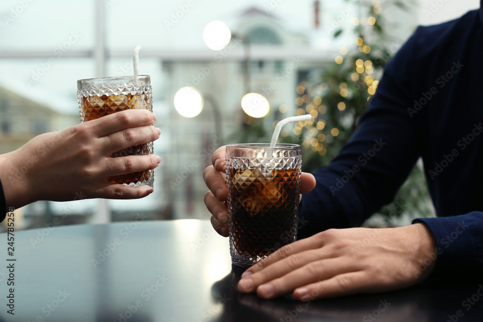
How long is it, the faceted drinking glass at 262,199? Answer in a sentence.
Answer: Physically, the faceted drinking glass at 262,199 is about 13.0cm in length.
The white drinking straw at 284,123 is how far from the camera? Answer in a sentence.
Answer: The z-distance from the camera to the white drinking straw at 284,123 is 71.9cm.
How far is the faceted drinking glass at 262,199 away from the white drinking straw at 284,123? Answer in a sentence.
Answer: The estimated distance from the white drinking straw at 284,123 to the faceted drinking glass at 262,199 is 8.7cm.
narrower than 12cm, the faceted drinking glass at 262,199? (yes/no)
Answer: yes
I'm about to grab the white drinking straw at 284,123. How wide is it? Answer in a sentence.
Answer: A gripper closing on the white drinking straw at 284,123 needs an opening of about 0.6cm.
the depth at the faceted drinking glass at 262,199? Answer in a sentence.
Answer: From where the picture was taken, the faceted drinking glass at 262,199 is about 70.2cm away.
